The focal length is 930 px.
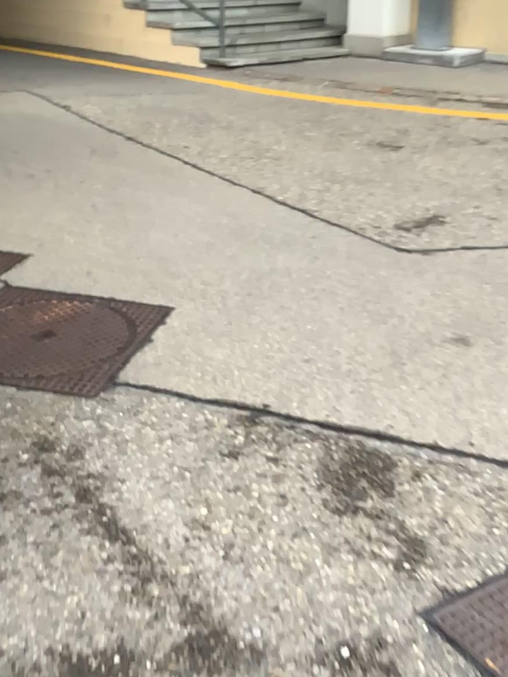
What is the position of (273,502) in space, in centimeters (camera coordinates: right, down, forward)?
(5, 42, 239)

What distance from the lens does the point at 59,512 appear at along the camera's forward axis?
2343mm

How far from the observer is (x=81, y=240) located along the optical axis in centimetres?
412

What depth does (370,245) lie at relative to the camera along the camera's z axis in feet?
13.7

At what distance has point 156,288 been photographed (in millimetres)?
3645

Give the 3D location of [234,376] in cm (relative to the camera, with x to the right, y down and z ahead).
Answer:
(-6, 12, 299)

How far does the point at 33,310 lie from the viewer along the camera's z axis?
11.2 feet

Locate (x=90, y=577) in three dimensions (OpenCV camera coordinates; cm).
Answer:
(-37, 54, 211)

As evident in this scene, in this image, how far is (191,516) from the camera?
7.65ft

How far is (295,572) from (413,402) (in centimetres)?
89

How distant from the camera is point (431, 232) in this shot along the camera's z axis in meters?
4.35

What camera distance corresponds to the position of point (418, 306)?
11.6 ft

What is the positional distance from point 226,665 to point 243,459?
775 millimetres

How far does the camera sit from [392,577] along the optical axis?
213cm
